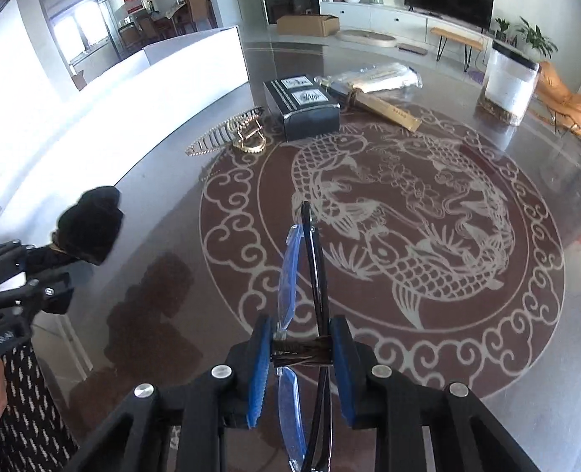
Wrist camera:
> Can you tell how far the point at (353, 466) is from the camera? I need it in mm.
About 93 mm
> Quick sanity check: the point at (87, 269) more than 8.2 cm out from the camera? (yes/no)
Yes
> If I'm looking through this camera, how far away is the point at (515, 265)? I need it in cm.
About 14.0 cm
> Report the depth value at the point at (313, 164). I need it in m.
About 0.213 m
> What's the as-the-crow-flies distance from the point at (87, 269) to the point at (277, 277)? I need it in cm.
About 17.6 cm
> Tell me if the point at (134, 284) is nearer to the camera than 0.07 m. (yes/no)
No
